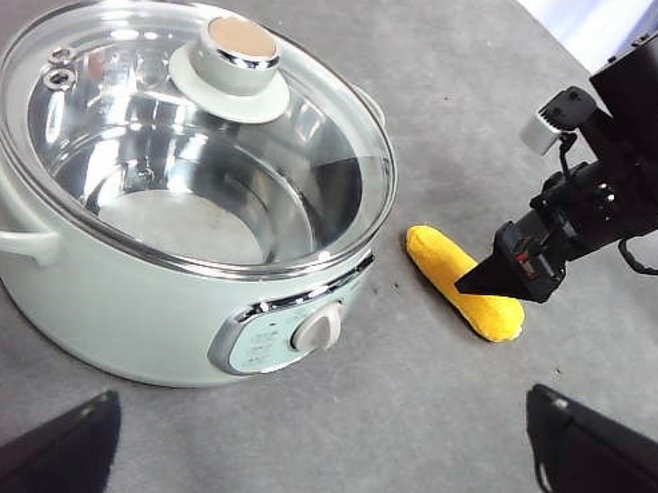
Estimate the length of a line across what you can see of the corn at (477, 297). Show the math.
True span ≈ 13.5 cm
Opposite edges: (407, 231), (517, 335)
Span in the image = √((517 − 407)² + (335 − 231)²) = 151 px
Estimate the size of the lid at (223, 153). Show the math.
True span ≈ 23.1 cm
Opposite edges: (8, 46), (375, 230)
Span in the image = √((375 − 8)² + (230 − 46)²) = 411 px
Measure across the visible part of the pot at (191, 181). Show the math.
True span ≈ 21.6 cm
Opposite edges: (76, 354), (269, 31)
Span in the image = √((269 − 76)² + (354 − 31)²) = 376 px
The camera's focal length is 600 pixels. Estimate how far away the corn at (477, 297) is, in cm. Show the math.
Depth = focal length × true span ÷ span in the image = 600 × 13.5 ÷ 151 = 53.6 cm
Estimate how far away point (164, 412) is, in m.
0.39
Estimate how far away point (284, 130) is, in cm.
45.9
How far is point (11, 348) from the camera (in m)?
0.38
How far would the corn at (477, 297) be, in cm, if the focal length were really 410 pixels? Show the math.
Depth = focal length × true span ÷ span in the image = 410 × 13.5 ÷ 151 = 36.7 cm
